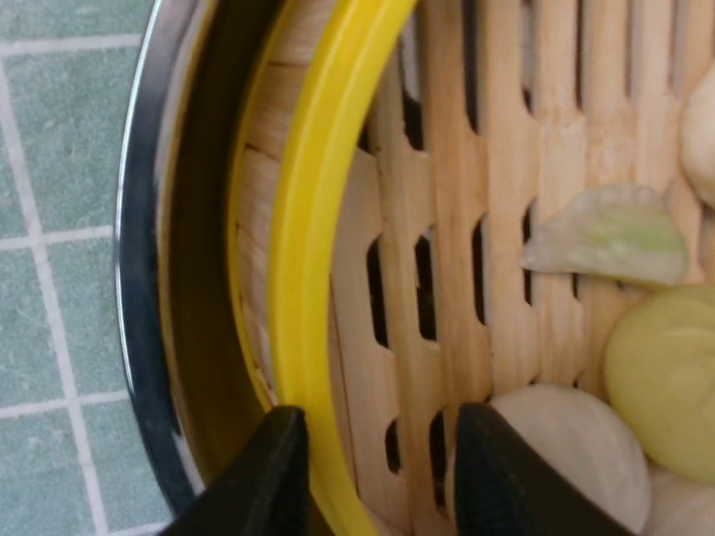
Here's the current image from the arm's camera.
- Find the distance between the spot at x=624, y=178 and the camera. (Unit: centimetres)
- ~16.8 cm.
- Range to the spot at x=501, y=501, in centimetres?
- ~9.5 cm.
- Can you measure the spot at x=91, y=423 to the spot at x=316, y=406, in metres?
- ~0.108 m.
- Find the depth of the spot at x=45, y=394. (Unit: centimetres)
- ~19.0 cm.
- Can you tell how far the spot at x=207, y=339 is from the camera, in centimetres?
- ~13.9 cm.
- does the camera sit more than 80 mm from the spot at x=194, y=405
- Yep.
